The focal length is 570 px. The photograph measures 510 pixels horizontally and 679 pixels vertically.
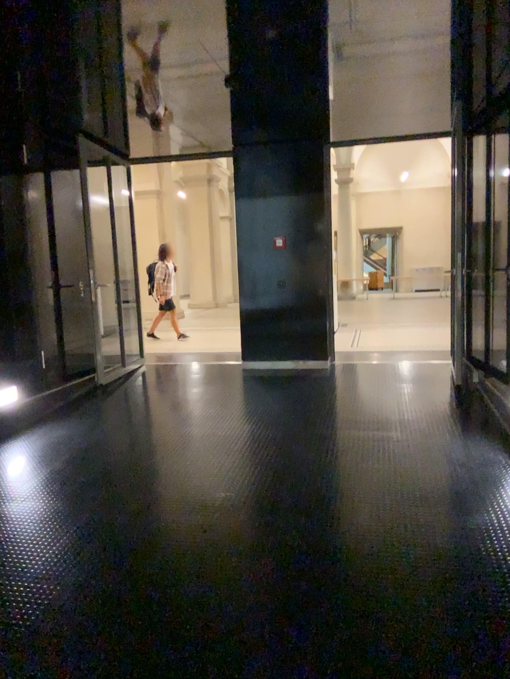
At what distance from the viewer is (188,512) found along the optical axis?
3.19m

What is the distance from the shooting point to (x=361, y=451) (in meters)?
3.93

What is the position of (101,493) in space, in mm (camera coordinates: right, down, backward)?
(-958, 964, -3490)

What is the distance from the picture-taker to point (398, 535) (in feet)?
9.27

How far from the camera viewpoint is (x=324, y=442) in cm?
411

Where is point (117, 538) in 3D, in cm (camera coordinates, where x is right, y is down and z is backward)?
(-73, 105, -295)

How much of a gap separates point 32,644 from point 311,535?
1.35m

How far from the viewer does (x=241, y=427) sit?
4551mm

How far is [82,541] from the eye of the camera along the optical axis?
2.93 metres

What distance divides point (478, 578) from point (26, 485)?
2.74 metres

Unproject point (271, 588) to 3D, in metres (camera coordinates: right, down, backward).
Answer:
(0.06, 1.10, -2.46)

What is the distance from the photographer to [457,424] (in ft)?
14.1

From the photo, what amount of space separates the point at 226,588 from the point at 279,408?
2.52 metres

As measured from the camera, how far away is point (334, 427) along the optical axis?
4.43m

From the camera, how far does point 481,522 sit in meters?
2.91

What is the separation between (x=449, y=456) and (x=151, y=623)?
2.27 metres

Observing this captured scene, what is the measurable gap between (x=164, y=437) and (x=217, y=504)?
50.0 inches
